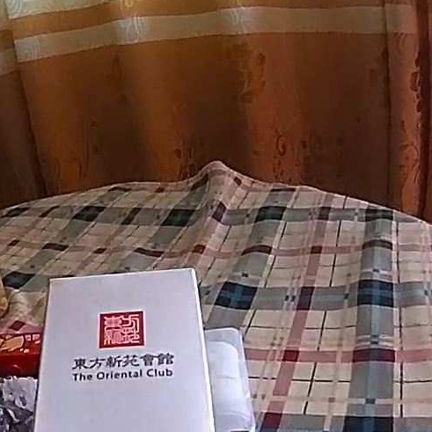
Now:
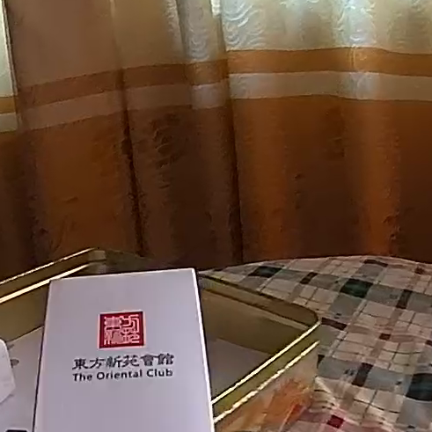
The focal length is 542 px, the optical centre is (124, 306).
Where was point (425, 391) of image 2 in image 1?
hidden
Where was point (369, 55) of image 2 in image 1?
[135, 1]
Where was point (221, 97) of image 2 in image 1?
[10, 63]
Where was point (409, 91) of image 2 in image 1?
[183, 29]
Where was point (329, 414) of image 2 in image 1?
[13, 320]
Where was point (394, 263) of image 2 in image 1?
[137, 187]
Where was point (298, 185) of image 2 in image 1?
[91, 132]
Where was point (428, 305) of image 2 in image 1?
[153, 218]
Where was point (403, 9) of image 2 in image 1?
out of view
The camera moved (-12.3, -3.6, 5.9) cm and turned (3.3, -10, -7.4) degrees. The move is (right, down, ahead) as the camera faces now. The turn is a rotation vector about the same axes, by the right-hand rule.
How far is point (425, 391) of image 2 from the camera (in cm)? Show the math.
Same point in image 1: hidden, so can't triangulate
Depth by eye ≈ 27.7 cm
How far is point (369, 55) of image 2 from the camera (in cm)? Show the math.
Same point in image 1: (135, 1)
Lens distortion: too large to triangulate
Depth by eye ≈ 55.2 cm
